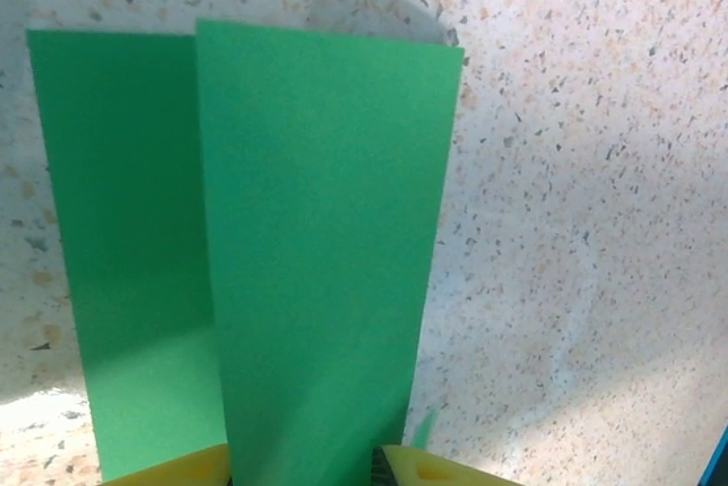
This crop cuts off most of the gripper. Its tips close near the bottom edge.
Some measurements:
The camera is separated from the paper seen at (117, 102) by 4 inches.
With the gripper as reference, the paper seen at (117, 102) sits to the left.
